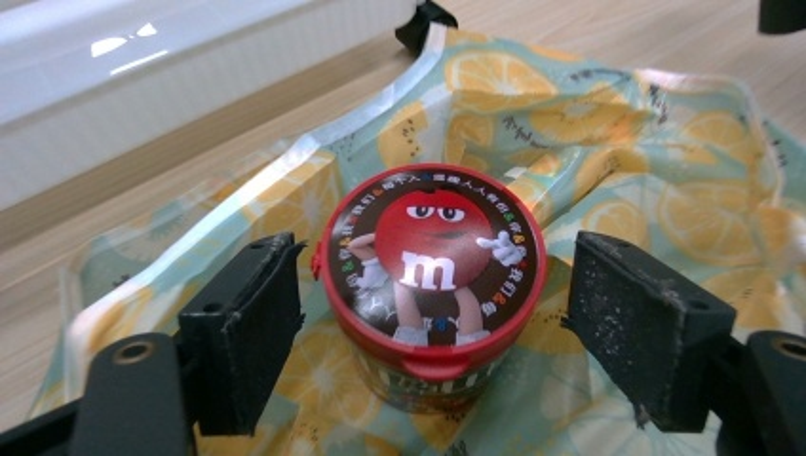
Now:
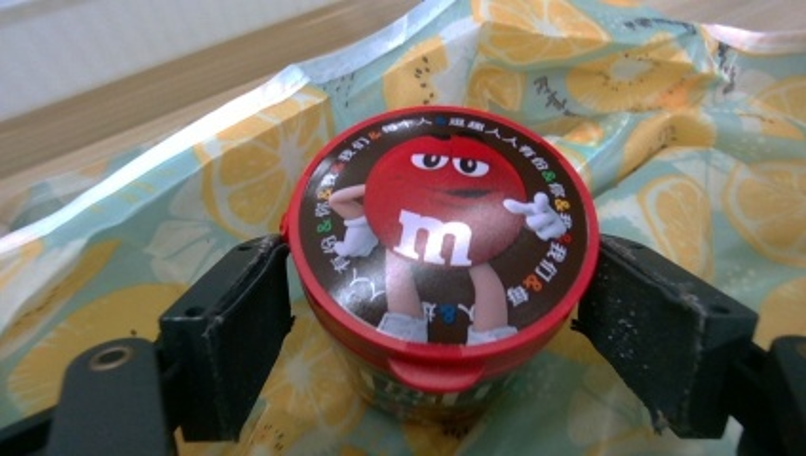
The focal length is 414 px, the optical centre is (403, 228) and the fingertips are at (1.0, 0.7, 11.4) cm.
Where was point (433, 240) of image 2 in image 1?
[427, 272]
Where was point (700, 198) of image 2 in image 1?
[635, 216]
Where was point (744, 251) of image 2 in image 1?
[676, 255]
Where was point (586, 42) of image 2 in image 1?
[539, 96]
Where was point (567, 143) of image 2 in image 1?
[531, 174]
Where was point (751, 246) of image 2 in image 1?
[682, 250]
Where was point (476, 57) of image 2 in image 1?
[451, 112]
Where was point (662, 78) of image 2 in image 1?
[608, 114]
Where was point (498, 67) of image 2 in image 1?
[471, 114]
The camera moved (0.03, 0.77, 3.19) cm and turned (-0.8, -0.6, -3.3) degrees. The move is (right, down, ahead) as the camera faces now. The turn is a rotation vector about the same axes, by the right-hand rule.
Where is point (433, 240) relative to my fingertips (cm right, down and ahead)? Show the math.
In image 1: (427, 272)
Lens distortion: small
With the camera's turn undone = (427, 272) rotated by (0.8, 0.6, 3.3) degrees = (429, 268)
Shift in y = 268 - 240 = 28 px
Pixels from centre = 268 - 228 = 40 px
Depth = (focal length * move down - pixels from centre * move ahead) / shift = (414 * 0.77 - 40 * 3.19) / 28 = (318.78 - 127.6) / 28 = 191.18 / 28 = 6.8 cm
Right of the camera = (x - centre x) * depth / focal length = (433 - 403) * 6.8 / 414 = 0.5 cm
Down from the camera = (y - centre y) * depth / focal length = (240 - 228) * 6.8 / 414 = 0.2 cm
Offset = (right, down, depth) - fingertips = (0.5, 0.2, 6.8) - (1.0, 0.7, 11.4) = (-0.5, -0.5, -4.6) cm
Between the fingers? no
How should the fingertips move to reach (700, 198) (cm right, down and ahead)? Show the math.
In image 1: (635, 216)
Lens distortion: small
With the camera's turn undone = (635, 216) rotated by (0.8, 0.6, 3.3) degrees = (641, 224)
Shift in x = 641 - 700 = -59 px
Pixels from centre = 641 - 403 = 238 px
Depth = (focal length * move right - pixels from centre * move ahead) / shift = (414 * 0.03 - 238 * 3.19) / (-59) = (12.42 - 759.22) / (-59) = -746.8 / (-59) = 12.7 cm
Right of the camera = (x - centre x) * depth / focal length = (700 - 403) * 12.7 / 414 = 9.1 cm
Down from the camera = (y - centre y) * depth / focal length = (198 - 228) * 12.7 / 414 = -0.9 cm
Offset = (right, down, depth) - fingertips = (9.1, -0.9, 12.7) - (1.0, 0.7, 11.4) = (8.1, -1.6, 1.3) cm
Between the fingers? no
